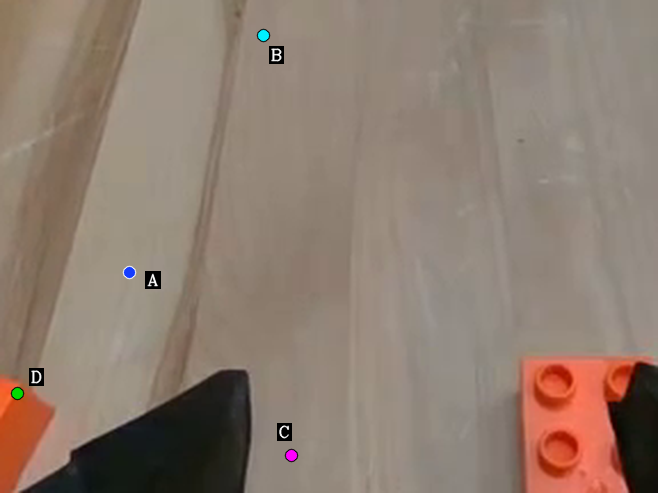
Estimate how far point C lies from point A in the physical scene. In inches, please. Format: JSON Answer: {"estimate_in": 3.3}
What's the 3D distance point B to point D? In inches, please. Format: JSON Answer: {"estimate_in": 6.4}
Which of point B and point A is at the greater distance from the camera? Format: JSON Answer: {"estimate": "point B"}
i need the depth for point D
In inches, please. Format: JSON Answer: {"estimate_in": 7.8}
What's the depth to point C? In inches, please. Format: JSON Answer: {"estimate_in": 7.6}
